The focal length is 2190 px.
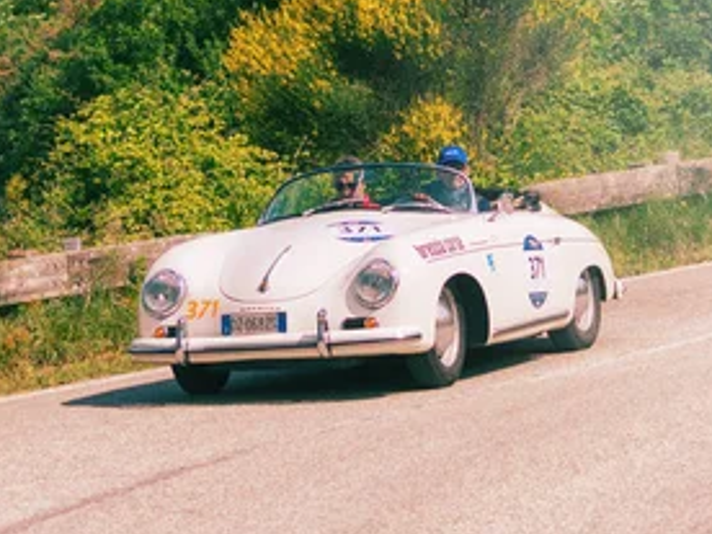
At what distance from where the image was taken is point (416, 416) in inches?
487

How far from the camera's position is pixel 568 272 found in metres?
14.7

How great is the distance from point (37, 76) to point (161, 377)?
35188 millimetres

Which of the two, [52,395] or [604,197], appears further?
[604,197]

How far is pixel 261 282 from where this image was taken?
1307cm

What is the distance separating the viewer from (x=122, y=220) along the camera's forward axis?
1912cm

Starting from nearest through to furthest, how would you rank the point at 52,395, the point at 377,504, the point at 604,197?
the point at 377,504 → the point at 52,395 → the point at 604,197

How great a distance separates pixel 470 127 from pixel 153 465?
11973 mm

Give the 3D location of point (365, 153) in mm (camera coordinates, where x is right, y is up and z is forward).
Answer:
(90, 1133, 21883)

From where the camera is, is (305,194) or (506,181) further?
(506,181)

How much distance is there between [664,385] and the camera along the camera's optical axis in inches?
521

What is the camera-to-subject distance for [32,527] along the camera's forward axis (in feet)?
31.4

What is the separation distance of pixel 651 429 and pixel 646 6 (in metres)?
25.5

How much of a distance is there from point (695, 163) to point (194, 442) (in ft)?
37.0

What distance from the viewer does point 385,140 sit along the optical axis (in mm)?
21667

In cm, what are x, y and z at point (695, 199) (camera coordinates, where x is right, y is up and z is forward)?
(343, 68, 2219)

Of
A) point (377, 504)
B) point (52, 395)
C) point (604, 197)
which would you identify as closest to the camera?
point (377, 504)

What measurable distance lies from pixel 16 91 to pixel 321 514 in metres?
45.3

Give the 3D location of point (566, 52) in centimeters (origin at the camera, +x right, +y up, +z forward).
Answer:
(221, 226, 2313)

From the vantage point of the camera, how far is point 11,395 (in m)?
14.0

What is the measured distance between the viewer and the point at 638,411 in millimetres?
12315

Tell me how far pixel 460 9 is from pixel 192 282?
9806 millimetres
